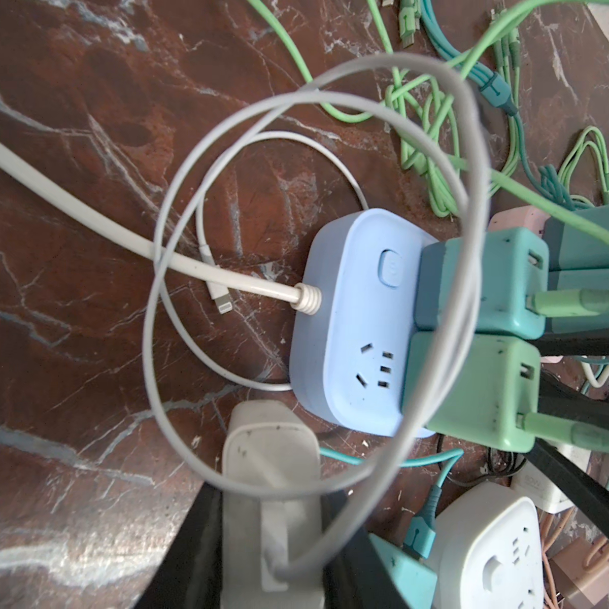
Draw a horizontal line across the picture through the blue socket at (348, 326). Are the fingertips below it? Yes.
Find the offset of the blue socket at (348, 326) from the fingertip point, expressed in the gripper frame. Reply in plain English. The end effector reaches the blue socket at (348, 326) with its fingertips after moving 1.3 in to the right, 0.5 in up and 2.6 in forward.
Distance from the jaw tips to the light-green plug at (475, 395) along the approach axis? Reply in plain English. The axial distance from the jaws to the light-green plug at (475, 395) is 1.7 in.
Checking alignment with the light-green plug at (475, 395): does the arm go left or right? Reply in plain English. The side of the gripper that the light-green plug at (475, 395) is on is the right.
